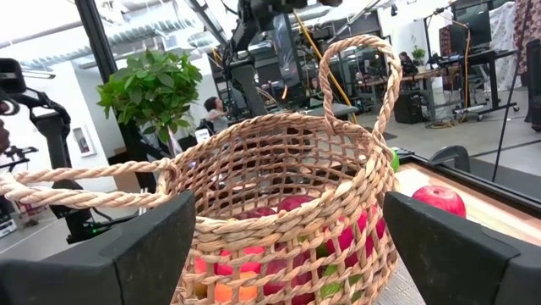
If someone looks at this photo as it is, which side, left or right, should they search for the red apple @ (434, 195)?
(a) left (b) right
(b)

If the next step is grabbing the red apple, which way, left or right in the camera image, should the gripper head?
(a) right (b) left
(a)

